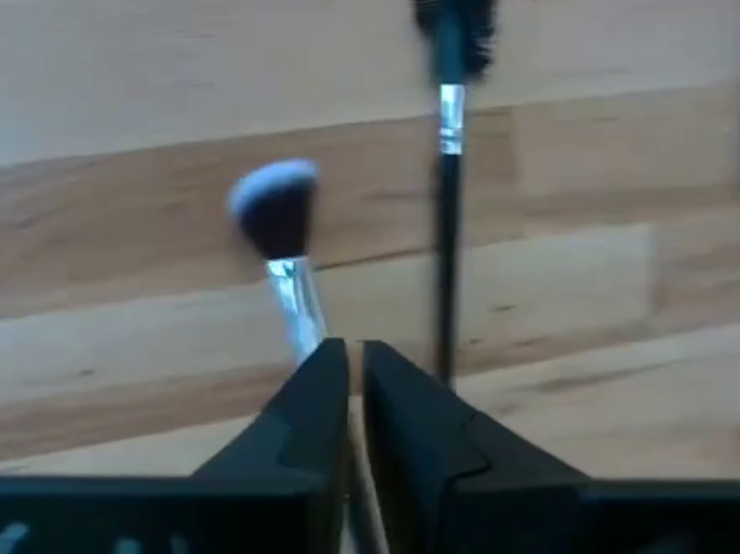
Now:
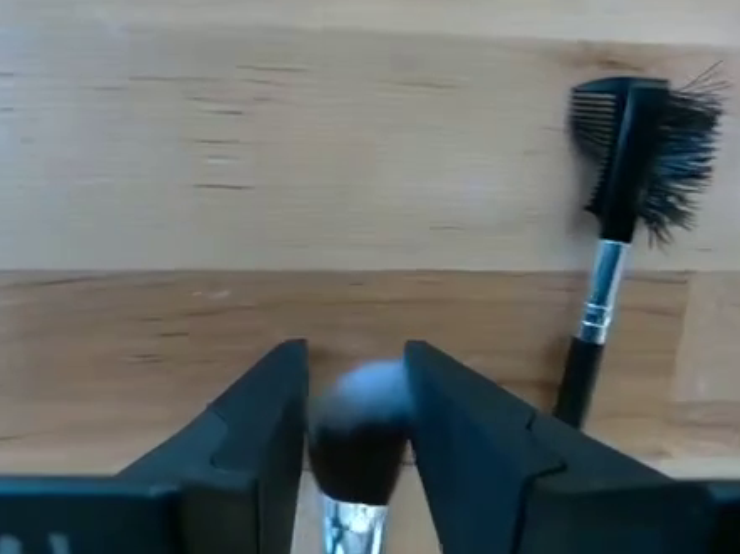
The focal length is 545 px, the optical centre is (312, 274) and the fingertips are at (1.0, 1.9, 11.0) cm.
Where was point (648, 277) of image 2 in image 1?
[482, 113]
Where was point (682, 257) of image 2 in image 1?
[500, 97]
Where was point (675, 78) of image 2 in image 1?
out of view
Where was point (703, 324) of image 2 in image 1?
[526, 141]
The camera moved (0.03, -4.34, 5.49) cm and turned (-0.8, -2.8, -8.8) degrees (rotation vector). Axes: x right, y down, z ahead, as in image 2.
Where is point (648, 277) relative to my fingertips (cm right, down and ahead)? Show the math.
In image 1: (482, 113)
Lens distortion: small
Without the rotation = (482, 113) rotated by (0.8, 2.8, 8.8) degrees = (536, 132)
Disparity in y = 132 - 277 = -145 px
Pixels from centre = 132 - 274 = -142 px
Depth = (focal length * move down - pixels from centre * move ahead) / disparity = (545 * (-4.34) - (-142) * 5.49) / (-145) = (-2365.3 - (-779.58)) / (-145) = -1585.72 / (-145) = 10.9 cm
Right of the camera = (x - centre x) * depth / focal length = (648 - 312) * 10.9 / 545 = 6.7 cm
Down from the camera = (y - centre y) * depth / focal length = (277 - 274) * 10.9 / 545 = 0.1 cm
From the fingertips = (right, down, depth) - fingertips = (6.7, 0.1, 10.9) - (1.0, 1.9, 11.0) = (5.7, -1.8, -0.1) cm
Between the fingers? no
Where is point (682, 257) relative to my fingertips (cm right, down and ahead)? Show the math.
In image 1: (500, 97)
Lens distortion: small
Without the rotation = (500, 97) rotated by (0.8, 2.8, 8.8) degrees = (557, 119)
Disparity in y = 119 - 257 = -138 px
Pixels from centre = 119 - 274 = -155 px
Depth = (focal length * move down - pixels from centre * move ahead) / disparity = (545 * (-4.34) - (-155) * 5.49) / (-138) = (-2365.3 - (-850.95)) / (-138) = -1514.35 / (-138) = 11.0 cm
Right of the camera = (x - centre x) * depth / focal length = (682 - 312) * 11.0 / 545 = 7.5 cm
Down from the camera = (y - centre y) * depth / focal length = (257 - 274) * 11.0 / 545 = -0.3 cm
From the fingertips = (right, down, depth) - fingertips = (7.5, -0.3, 11.0) - (1.0, 1.9, 11.0) = (6.5, -2.2, 0.0) cm
Between the fingers? no
